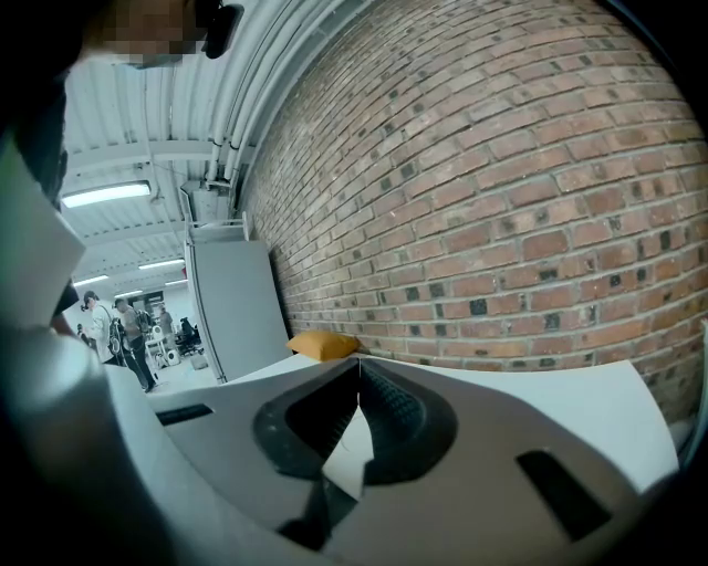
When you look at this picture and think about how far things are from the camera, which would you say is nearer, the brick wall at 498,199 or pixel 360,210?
The brick wall at 498,199.
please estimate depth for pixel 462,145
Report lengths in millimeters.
Around 306 mm.
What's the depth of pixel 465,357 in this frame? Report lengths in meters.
Around 0.401 m.
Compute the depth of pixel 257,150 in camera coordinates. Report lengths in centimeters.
Around 132.5 cm.
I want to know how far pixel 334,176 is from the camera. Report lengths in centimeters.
Around 62.9 cm.
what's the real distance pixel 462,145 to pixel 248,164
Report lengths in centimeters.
Around 231.9 cm.
